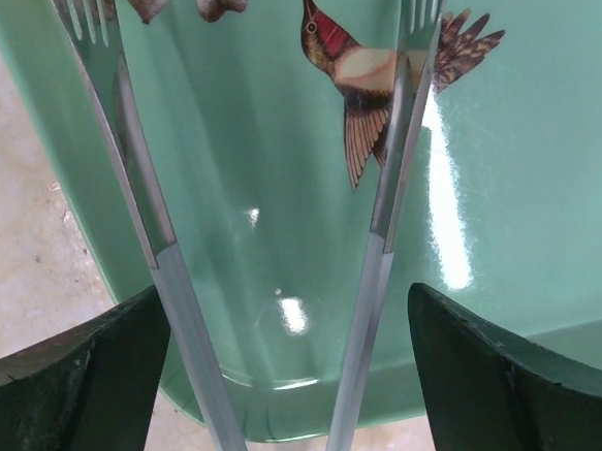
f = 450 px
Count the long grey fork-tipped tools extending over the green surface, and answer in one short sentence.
There are two long grey fork-tipped tools.
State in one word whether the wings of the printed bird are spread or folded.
Spread
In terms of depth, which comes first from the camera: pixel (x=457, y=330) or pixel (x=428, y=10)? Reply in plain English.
Pixel (x=457, y=330) is closest.
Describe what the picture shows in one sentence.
A glossy green tray with a hummingbird printed on it lies on a pale speckled surface, with two grey fork-like prongs and black gripper parts reaching over it.
